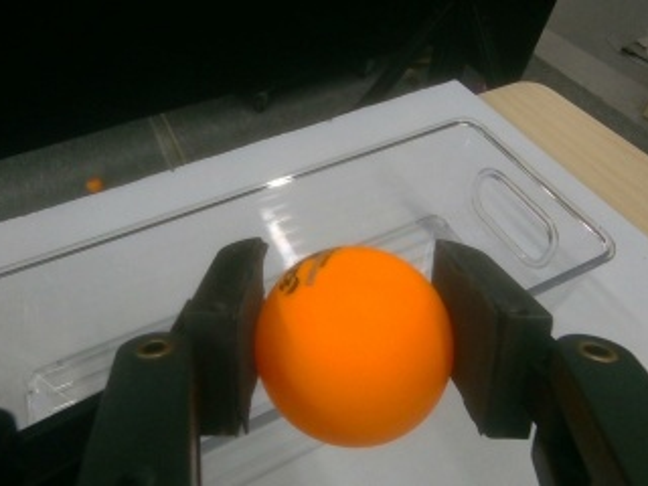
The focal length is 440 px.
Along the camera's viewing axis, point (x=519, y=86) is 16.3 inches out.
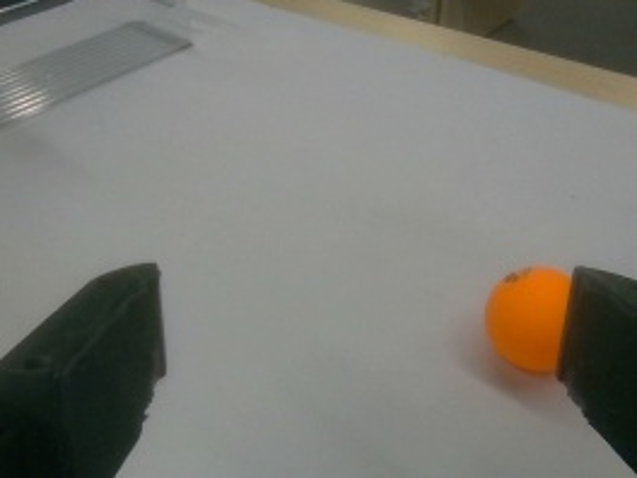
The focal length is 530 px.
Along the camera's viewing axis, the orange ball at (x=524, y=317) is 7.7 inches out.
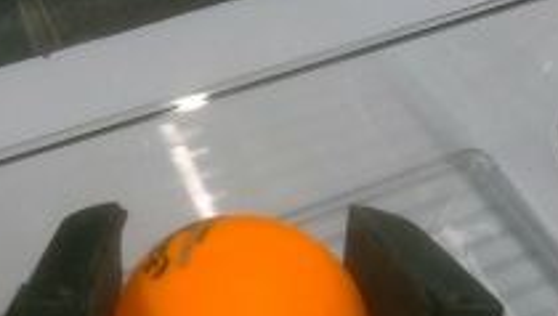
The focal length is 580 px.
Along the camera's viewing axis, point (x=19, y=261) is 7.2 inches out.
